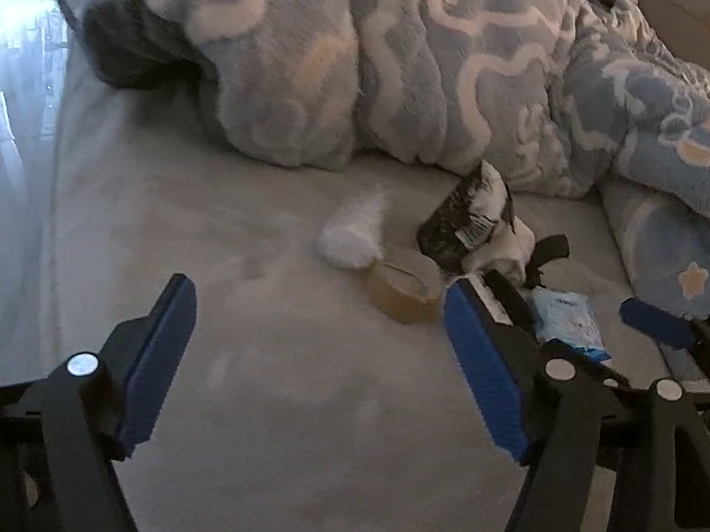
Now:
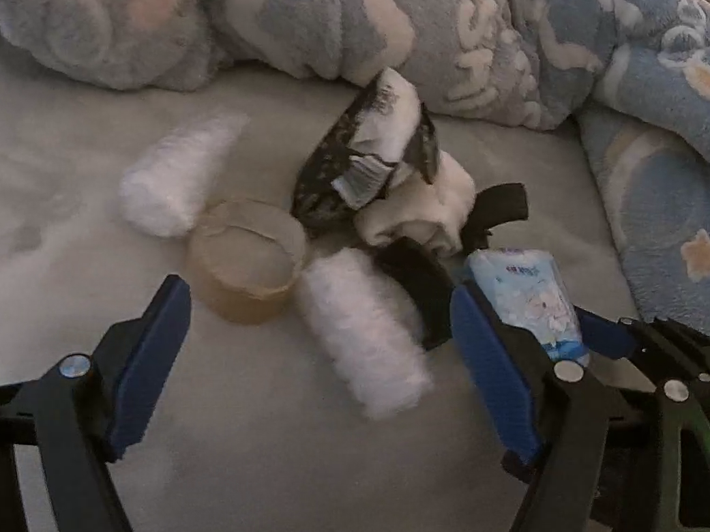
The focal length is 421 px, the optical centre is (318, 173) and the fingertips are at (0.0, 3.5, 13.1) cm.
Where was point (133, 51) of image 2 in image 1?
[311, 141]
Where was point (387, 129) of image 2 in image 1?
[491, 200]
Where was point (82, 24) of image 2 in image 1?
[287, 120]
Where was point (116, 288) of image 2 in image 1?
[325, 301]
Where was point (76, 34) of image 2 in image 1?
[279, 126]
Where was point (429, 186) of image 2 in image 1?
[513, 235]
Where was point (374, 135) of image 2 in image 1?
[483, 204]
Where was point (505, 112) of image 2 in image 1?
[545, 186]
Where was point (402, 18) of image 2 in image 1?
[483, 123]
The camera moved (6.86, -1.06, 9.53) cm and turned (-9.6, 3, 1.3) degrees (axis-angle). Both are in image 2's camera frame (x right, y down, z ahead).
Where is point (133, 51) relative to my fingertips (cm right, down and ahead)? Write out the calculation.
In image 1: (311, 141)
Lens distortion: too large to triangulate
Depth ~ 18.3 cm
Right of the camera ~ -9.0 cm
Down from the camera ~ -5.9 cm
Offset = (right, down, depth) - fingertips = (-9.0, -5.9, 18.3) - (0.0, 3.5, 13.1) = (-9.0, -9.4, 5.2) cm
Between the fingers? no
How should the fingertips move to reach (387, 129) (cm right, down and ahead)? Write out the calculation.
In image 1: (491, 200)
Lens distortion: too large to triangulate
Depth ~ 15.8 cm
Right of the camera = (x - centre x) * depth / focal length = (387 - 318) * 15.8 / 421 = 2.6 cm
Down from the camera = (y - centre y) * depth / focal length = (129 - 173) * 15.8 / 421 = -1.7 cm
Offset = (right, down, depth) - fingertips = (2.6, -1.7, 15.8) - (0.0, 3.5, 13.1) = (2.6, -5.2, 2.7) cm
Between the fingers? no
